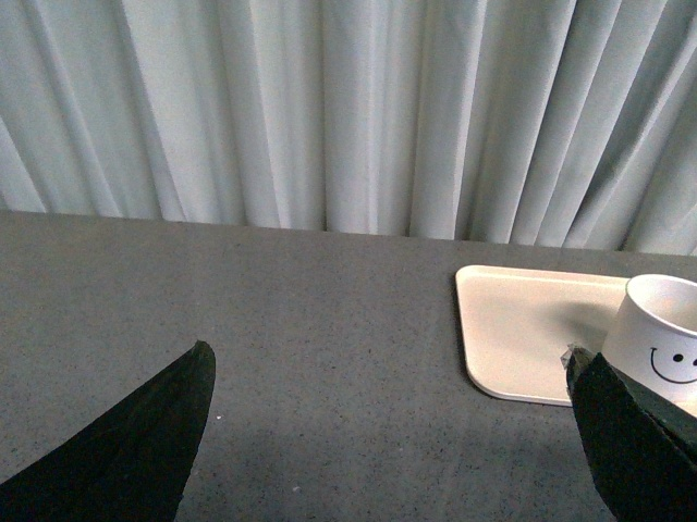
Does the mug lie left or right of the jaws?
Right
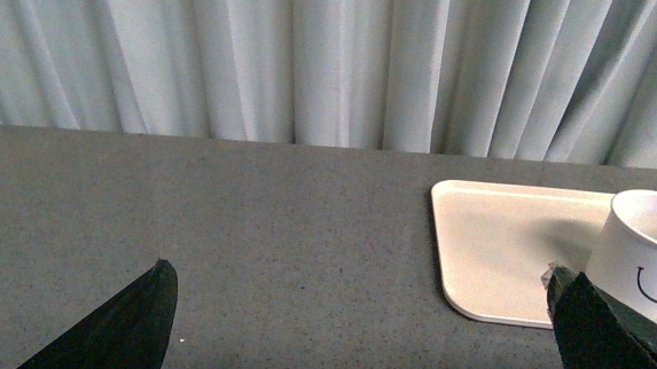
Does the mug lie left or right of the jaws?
Right
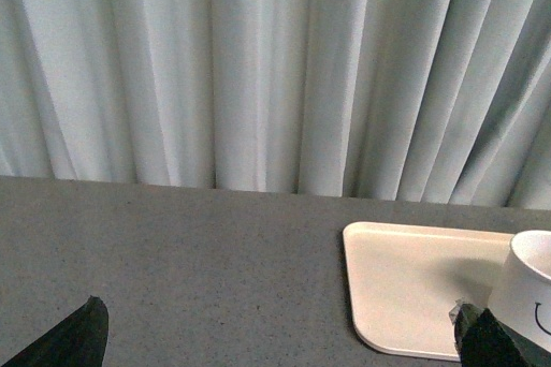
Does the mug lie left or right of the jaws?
Right
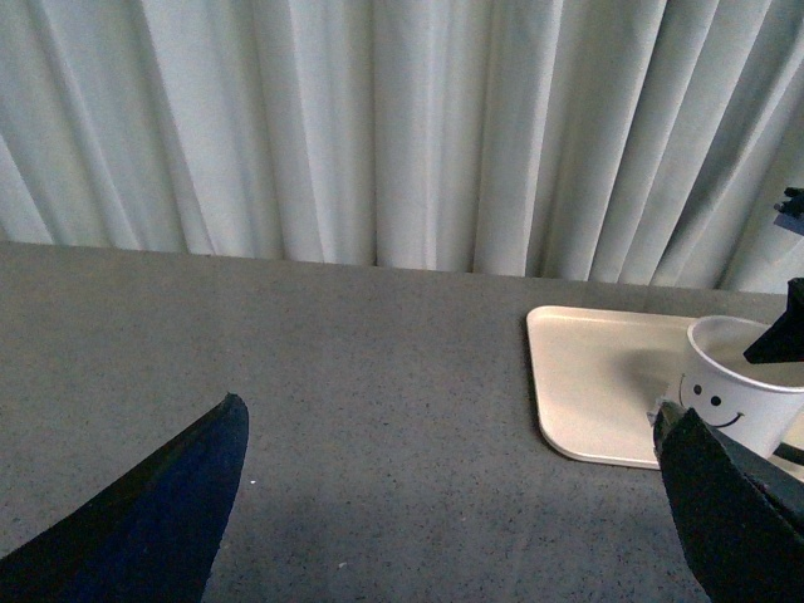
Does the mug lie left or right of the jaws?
Right
